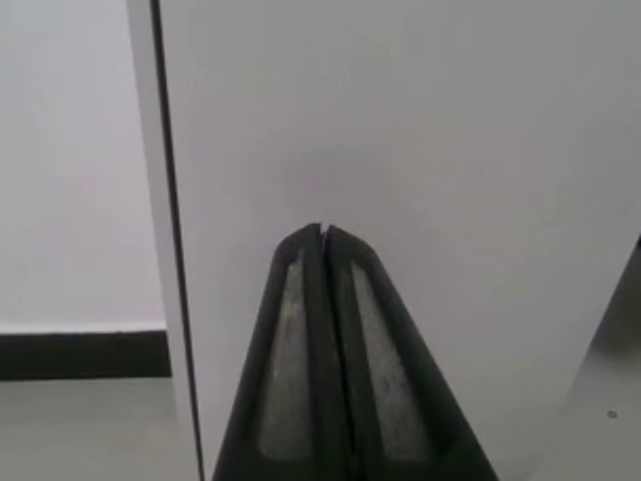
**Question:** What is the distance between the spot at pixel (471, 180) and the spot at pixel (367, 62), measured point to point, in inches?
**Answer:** 3.6 in

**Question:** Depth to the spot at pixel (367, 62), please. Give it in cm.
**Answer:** 32.8 cm

